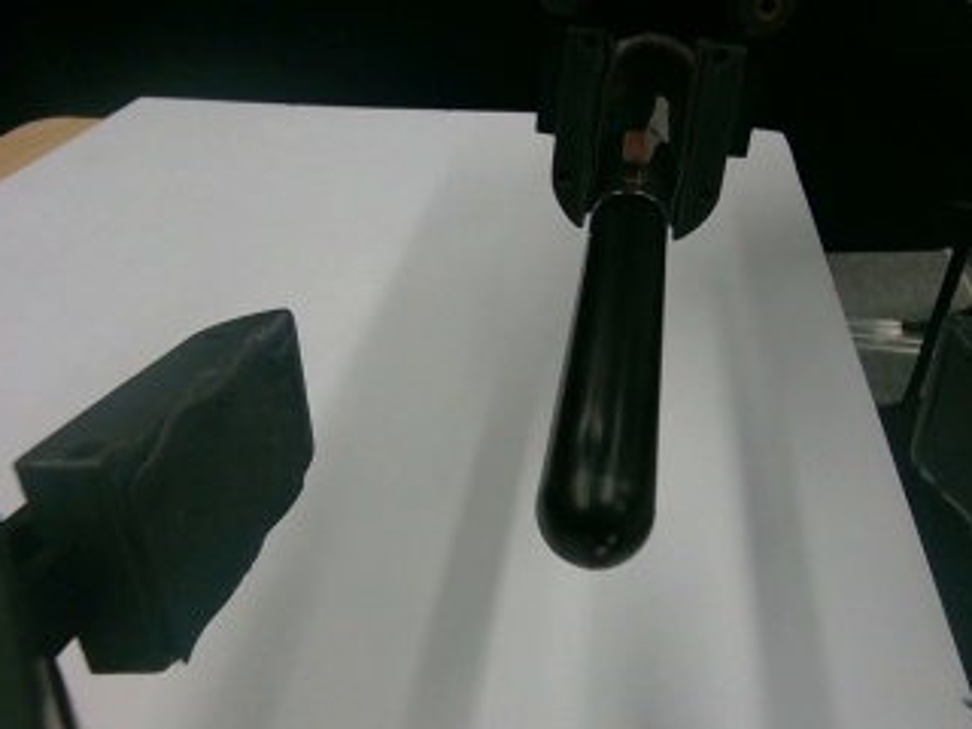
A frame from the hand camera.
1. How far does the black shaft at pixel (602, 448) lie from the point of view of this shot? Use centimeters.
9.6 centimeters
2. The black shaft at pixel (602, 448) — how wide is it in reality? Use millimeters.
15 millimeters
